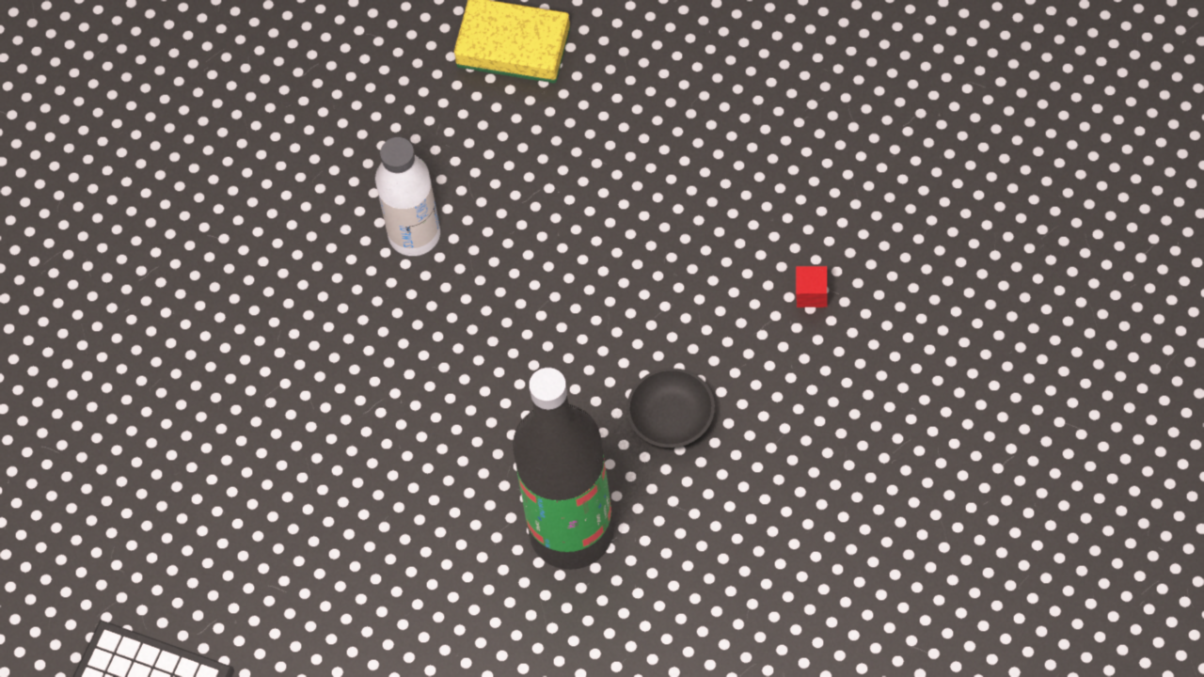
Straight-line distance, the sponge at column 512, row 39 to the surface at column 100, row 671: 2.4 feet.
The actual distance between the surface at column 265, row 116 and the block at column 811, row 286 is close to 1.8 feet.
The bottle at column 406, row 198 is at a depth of 12.0 feet.
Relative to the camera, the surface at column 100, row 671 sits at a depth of 11.8 feet.
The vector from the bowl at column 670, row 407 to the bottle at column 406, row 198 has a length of 1.0 feet.
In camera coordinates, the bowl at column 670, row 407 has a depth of 12.1 feet.
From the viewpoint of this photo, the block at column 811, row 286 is 12.1 feet away.
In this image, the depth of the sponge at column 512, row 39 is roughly 12.6 feet.
